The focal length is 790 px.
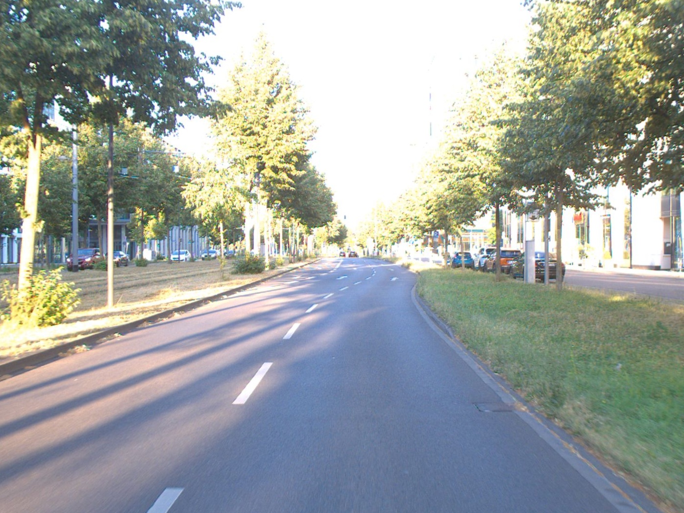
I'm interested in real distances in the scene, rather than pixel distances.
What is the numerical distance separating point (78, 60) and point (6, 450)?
25.3ft

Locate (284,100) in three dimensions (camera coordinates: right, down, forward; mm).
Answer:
(-3006, -7887, 41962)

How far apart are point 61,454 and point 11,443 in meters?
0.62

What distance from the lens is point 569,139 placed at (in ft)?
51.7

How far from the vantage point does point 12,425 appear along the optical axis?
711 centimetres

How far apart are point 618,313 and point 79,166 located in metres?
41.7

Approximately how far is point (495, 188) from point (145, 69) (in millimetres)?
18793

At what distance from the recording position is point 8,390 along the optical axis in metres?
8.76

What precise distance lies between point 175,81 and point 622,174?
8476 millimetres

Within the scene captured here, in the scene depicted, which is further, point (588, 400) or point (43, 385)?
point (43, 385)

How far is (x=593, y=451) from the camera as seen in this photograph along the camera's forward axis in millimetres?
6151

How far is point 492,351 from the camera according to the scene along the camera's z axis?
37.8 feet

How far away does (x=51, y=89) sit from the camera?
12612 mm

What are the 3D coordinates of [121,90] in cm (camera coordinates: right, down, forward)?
(-418, -300, 1519)

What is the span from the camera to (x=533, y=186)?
1002 inches

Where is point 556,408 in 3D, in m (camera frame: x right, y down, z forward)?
(2.09, 1.41, 7.62)

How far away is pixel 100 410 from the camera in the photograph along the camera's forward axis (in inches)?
306

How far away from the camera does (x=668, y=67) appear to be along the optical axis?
12.5 metres

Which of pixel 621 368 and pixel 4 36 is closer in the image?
pixel 621 368

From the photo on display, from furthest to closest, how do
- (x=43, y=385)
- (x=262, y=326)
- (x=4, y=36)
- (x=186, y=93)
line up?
(x=262, y=326) → (x=186, y=93) → (x=4, y=36) → (x=43, y=385)

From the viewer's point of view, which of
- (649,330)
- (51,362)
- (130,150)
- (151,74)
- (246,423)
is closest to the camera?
(246,423)

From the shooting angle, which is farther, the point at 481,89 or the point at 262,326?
the point at 481,89

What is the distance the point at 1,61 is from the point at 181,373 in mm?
6623
